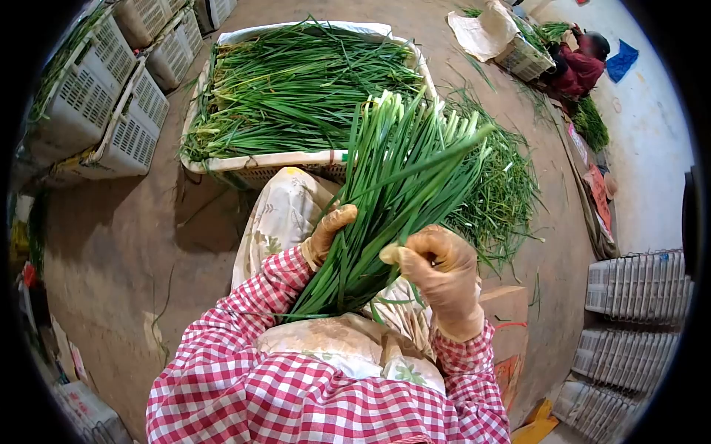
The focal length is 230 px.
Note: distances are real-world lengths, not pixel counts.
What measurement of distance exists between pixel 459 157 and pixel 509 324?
2.354 ft

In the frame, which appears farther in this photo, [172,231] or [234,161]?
[172,231]

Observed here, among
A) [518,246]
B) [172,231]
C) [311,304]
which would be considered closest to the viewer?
[311,304]

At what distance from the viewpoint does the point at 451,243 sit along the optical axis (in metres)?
0.197

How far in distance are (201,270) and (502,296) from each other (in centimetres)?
108.7

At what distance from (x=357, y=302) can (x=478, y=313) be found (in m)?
0.165

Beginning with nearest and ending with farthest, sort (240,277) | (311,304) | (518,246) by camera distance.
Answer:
(311,304)
(240,277)
(518,246)

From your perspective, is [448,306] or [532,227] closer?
[448,306]

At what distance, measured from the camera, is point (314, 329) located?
0.859 ft

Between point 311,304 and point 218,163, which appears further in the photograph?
point 218,163

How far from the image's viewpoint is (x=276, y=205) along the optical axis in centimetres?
38.5

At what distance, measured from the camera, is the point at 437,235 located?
20.3 cm

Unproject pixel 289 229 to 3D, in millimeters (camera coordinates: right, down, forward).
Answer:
(-110, 10, 384)

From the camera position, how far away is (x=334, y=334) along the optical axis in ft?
0.844

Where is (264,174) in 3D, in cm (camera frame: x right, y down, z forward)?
(-23.9, -13.2, 56.6)

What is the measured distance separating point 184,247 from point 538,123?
2.213 metres

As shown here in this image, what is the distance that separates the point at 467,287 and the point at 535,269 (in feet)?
3.922

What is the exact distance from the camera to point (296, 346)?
0.751 ft

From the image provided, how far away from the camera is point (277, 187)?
1.270ft

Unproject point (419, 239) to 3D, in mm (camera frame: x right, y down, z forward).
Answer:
(62, 15, 205)

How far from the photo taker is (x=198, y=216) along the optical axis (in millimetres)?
729

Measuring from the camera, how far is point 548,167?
1.071 metres

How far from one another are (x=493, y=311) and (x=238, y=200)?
37.74 inches
